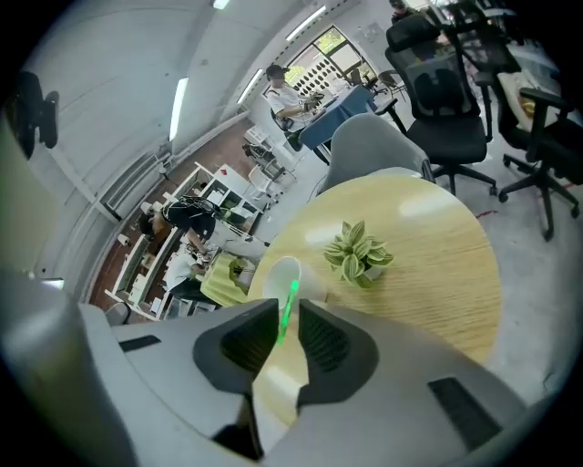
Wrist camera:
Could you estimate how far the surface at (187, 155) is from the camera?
Roughly 2859mm
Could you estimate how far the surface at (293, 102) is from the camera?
Roughly 1348mm
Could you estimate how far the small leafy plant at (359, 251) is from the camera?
Roughly 175mm
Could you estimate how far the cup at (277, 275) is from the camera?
Roughly 275mm
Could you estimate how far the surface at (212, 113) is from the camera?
Roughly 2913mm
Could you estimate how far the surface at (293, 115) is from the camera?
Roughly 1459mm
